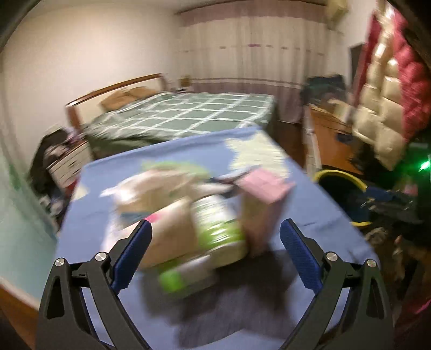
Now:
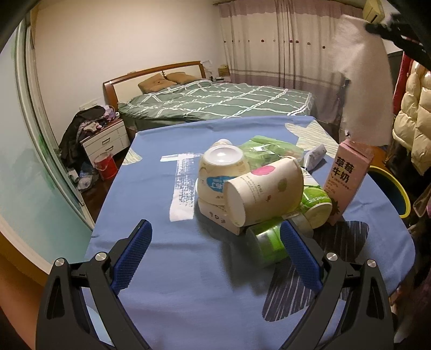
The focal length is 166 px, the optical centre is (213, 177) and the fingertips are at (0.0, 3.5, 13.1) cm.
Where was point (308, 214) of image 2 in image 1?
[212, 255]
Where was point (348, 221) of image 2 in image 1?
[276, 250]
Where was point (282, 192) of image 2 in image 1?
[170, 238]
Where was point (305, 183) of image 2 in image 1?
[213, 221]
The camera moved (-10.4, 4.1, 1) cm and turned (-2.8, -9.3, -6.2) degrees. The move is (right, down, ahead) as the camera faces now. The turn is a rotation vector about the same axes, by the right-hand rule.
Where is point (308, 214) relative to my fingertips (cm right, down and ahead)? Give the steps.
In image 1: (212, 255)
Lens distortion: too large to triangulate
Estimated depth ≈ 18.2 cm
Right of the camera ≈ 12.0 cm
Down from the camera ≈ 4.7 cm
Offset = (right, down, depth) − fingertips = (12.0, 4.7, 18.2) − (0.0, 3.5, 13.1) = (12.0, 1.2, 5.1) cm
Is that point where the fingertips would close? no
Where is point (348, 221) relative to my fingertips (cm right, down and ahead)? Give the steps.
In image 1: (276, 250)
Lens distortion: too large to triangulate
Estimated depth ≈ 20.4 cm
Right of the camera ≈ 22.7 cm
Down from the camera ≈ 7.4 cm
Offset = (right, down, depth) − fingertips = (22.7, 7.4, 20.4) − (0.0, 3.5, 13.1) = (22.7, 3.9, 7.3) cm
Is that point where the fingertips would close? no
